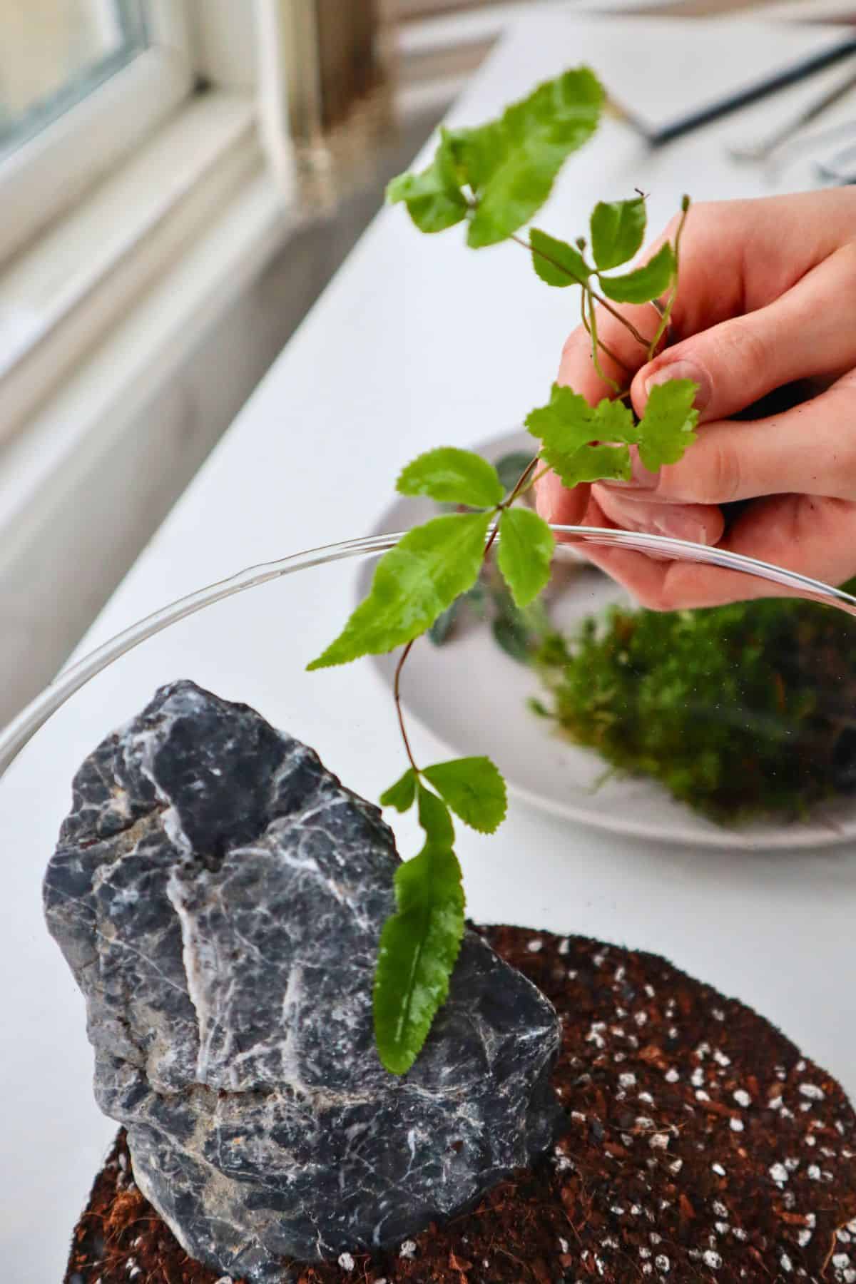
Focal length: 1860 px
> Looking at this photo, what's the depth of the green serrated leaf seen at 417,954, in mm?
Somewhere near 361 mm.
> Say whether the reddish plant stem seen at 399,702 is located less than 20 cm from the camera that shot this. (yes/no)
no
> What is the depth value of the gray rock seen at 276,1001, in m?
It's about 0.37 m away.
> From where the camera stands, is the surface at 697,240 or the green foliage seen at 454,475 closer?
The green foliage seen at 454,475, by the look of it.
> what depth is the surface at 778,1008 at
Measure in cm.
41 cm from the camera.
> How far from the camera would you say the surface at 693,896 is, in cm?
Estimated at 42 cm.
